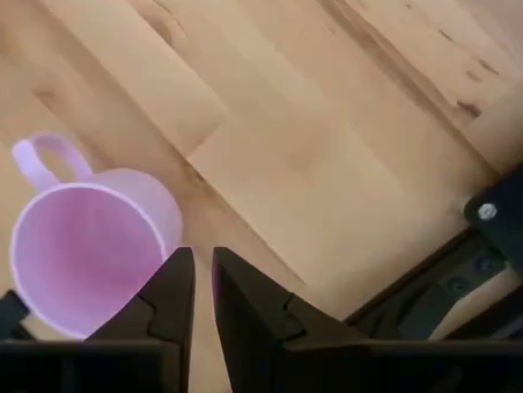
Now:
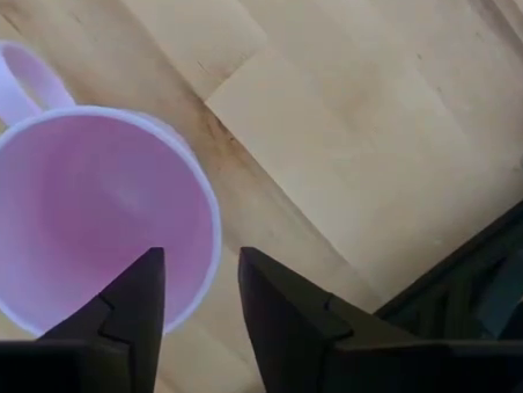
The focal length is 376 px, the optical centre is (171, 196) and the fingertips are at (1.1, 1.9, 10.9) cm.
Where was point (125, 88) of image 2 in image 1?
[127, 150]
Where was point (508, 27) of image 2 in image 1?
[426, 99]
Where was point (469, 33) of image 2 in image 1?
[393, 103]
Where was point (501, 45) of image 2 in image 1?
[422, 112]
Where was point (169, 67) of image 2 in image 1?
[158, 134]
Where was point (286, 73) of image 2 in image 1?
[247, 137]
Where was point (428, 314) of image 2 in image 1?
[369, 328]
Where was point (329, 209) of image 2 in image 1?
[287, 239]
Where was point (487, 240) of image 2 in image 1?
[421, 270]
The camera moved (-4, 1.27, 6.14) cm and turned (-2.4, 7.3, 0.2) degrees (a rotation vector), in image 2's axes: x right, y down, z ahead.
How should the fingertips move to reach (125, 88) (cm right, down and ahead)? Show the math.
In image 1: (127, 150)
Lens distortion: small
Corrected for the turn = (127, 150) rotated by (2.4, -7.3, -0.2) degrees = (77, 133)
Parallax in x = 77 − 125 = -48 px
Pixels from centre = 77 − 171 = -94 px
Depth = (focal length × move right − pixels from centre × move ahead) / parallax = (376 × (-4) − (-94) × 6.14) / (-48) = (-1504 − (-577.16)) / (-48) = -926.84 / (-48) = 19.3 cm
Right of the camera = (x − centre x) × depth / focal length = (125 − 171) × 19.3 / 376 = -2.4 cm
Down from the camera = (y − centre y) × depth / focal length = (88 − 196) × 19.3 / 376 = -5.5 cm
From the fingertips = (right, down, depth) − fingertips = (-2.4, -5.5, 19.3) − (1.1, 1.9, 10.9) = (-3.5, -7.4, 8.4) cm
Between the fingers? no
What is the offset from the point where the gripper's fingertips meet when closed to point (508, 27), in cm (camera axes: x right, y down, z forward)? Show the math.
In image 1: (426, 99)
Lens distortion: small
Corrected for the turn = (426, 99) rotated by (2.4, -7.3, -0.2) degrees = (363, 89)
Parallax in x = 363 − 508 = -145 px
Pixels from centre = 363 − 171 = 192 px
Depth = (focal length × move right − pixels from centre × move ahead) / parallax = (376 × (-4) − 192 × 6.14) / (-145) = (-1504 − 1178.88) / (-145) = -2682.88 / (-145) = 18.5 cm
Right of the camera ≈ 16.8 cm
Down from the camera ≈ -8.4 cm
From the fingertips = (right, down, depth) − fingertips = (16.8, -8.4, 18.5) − (1.1, 1.9, 10.9) = (15.7, -10.3, 7.6) cm
Between the fingers? no
